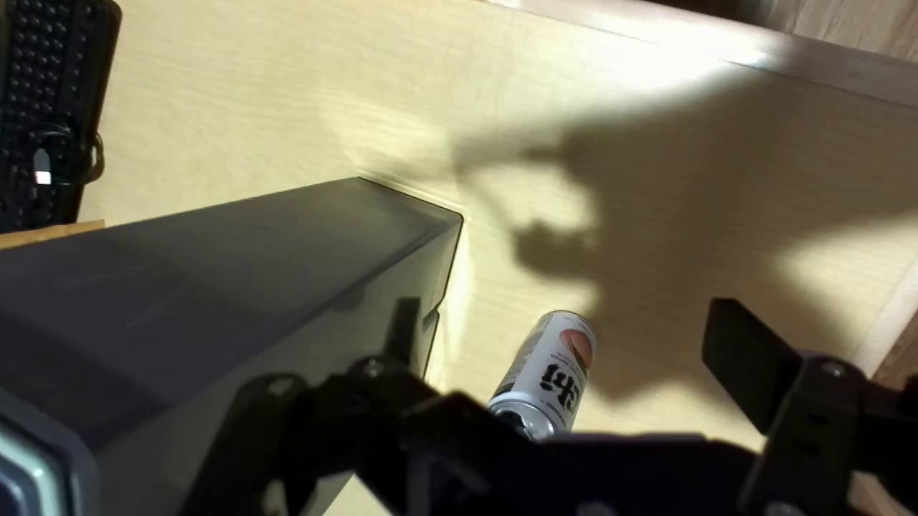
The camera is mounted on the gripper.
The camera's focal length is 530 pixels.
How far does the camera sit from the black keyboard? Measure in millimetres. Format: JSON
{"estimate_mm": 563}
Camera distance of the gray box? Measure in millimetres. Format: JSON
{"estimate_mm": 190}
